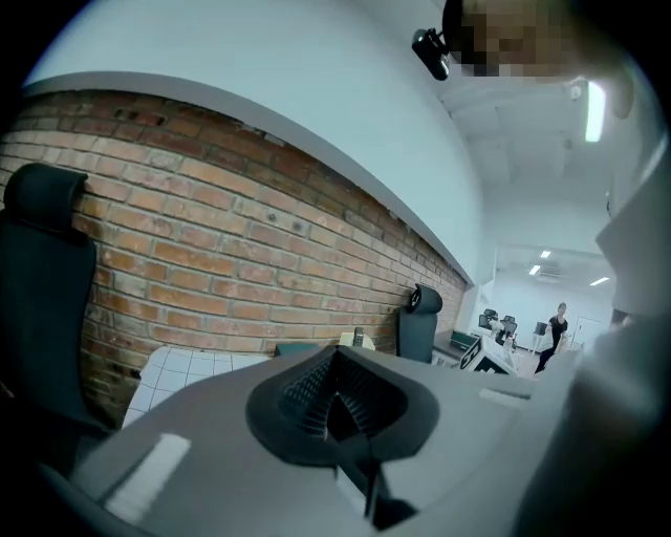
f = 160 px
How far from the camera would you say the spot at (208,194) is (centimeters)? 33.1
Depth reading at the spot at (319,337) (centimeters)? 58.2
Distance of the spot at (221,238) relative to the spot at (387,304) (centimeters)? 77.2
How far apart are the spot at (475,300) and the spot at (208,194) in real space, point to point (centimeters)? 268.1
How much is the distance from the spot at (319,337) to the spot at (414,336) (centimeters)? 55.6
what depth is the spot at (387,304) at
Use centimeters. 79.8
